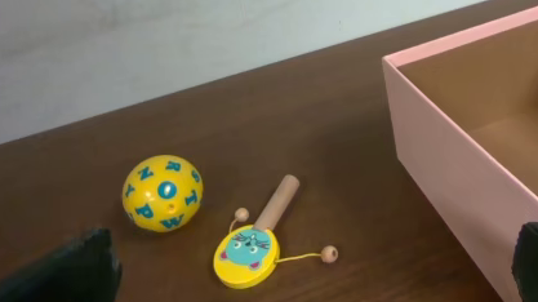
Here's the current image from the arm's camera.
| depth to the wooden handle near [276, 205] | 343 mm |
| the one-eyed yellow ball near [161, 194] depth from viewpoint | 328 mm |
| grip width for the one-eyed yellow ball near [161, 194] | 62 mm |
